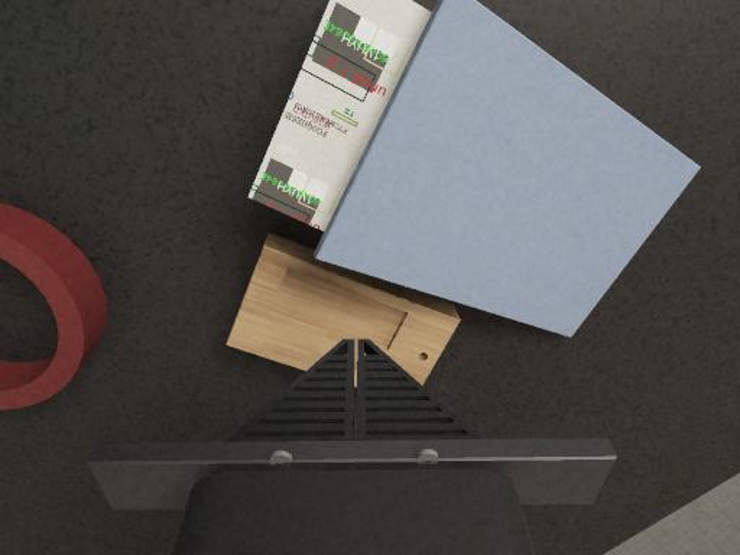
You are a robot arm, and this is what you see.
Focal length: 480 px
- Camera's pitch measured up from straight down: 25°
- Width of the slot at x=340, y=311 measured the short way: 2 cm
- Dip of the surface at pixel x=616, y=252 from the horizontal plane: 17°
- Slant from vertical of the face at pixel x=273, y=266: 90°
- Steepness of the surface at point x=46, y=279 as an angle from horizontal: 0°
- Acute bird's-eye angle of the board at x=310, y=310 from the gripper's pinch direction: 24°
